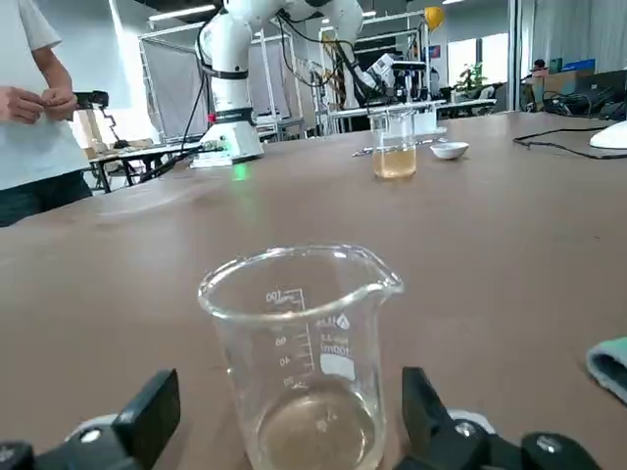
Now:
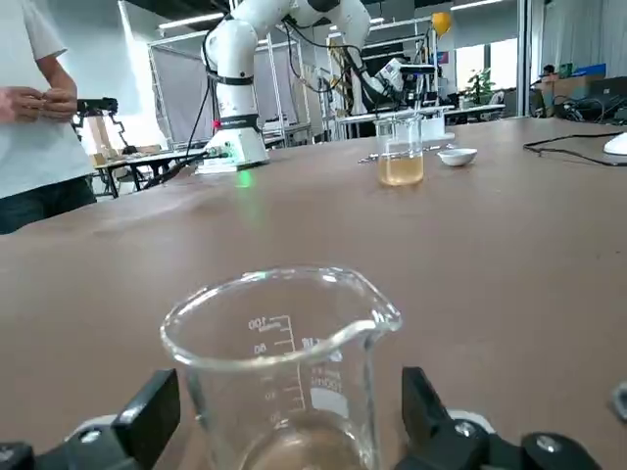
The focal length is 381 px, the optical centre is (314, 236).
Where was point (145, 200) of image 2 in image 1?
[143, 193]
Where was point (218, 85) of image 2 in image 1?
[213, 79]
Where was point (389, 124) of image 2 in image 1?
[383, 119]
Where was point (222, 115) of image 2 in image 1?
[217, 109]
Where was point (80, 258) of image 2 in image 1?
[83, 248]
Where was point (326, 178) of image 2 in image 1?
[321, 171]
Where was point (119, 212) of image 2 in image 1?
[117, 205]
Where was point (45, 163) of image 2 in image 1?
[39, 156]
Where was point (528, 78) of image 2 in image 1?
[518, 73]
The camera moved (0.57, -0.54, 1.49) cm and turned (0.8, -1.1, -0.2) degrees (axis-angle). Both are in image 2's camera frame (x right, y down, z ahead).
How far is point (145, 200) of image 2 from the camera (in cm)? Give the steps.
In image 1: (143, 193)
Lens distortion: small
Corrected for the turn = (143, 193) rotated by (-0.8, 1.1, 0.2) degrees = (152, 198)
Parallax in x = 152 − 145 = 7 px, too small to triangulate
Depth by eye ≈ 80.3 cm
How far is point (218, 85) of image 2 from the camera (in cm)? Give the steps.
In image 1: (213, 79)
Lens distortion: small
Corrected for the turn = (213, 79) rotated by (-0.8, 1.1, 0.2) degrees = (222, 86)
Parallax in x = 222 − 218 = 4 px, too small to triangulate
Depth by eye ≈ 108.5 cm
